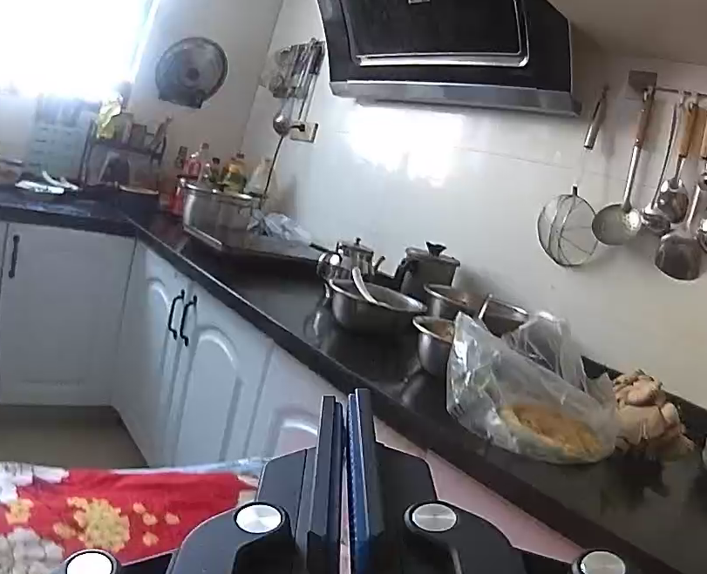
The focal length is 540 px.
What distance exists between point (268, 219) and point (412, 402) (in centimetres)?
123.1

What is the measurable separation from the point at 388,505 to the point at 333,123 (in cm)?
184.5

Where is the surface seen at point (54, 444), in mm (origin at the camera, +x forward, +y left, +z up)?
(1411, 910, -484)

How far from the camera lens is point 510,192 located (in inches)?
49.83

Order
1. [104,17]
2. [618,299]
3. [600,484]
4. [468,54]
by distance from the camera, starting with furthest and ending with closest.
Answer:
[104,17]
[468,54]
[618,299]
[600,484]

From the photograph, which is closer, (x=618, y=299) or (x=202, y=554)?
(x=202, y=554)

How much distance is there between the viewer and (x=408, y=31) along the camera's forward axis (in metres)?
1.366

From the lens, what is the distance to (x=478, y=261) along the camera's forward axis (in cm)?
132.3

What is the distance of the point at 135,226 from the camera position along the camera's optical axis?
1.530m

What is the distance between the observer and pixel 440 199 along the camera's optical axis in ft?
4.702

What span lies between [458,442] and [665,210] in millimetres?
698

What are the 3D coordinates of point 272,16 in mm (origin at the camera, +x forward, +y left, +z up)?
(2162, 353, 1208)

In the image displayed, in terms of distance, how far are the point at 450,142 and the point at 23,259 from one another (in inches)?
49.74

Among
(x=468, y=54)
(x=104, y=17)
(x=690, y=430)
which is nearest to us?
(x=690, y=430)

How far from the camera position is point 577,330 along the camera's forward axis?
1.112m

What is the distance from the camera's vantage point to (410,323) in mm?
959

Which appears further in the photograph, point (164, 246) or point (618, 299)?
point (164, 246)

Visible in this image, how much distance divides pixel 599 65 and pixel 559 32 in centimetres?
15.0

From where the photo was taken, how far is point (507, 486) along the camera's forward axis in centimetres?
56.7

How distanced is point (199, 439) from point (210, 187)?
826mm

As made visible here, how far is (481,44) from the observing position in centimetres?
119.4

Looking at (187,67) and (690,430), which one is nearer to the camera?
(690,430)

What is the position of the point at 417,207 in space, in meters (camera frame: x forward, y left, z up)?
(1.497, -0.179, 0.223)
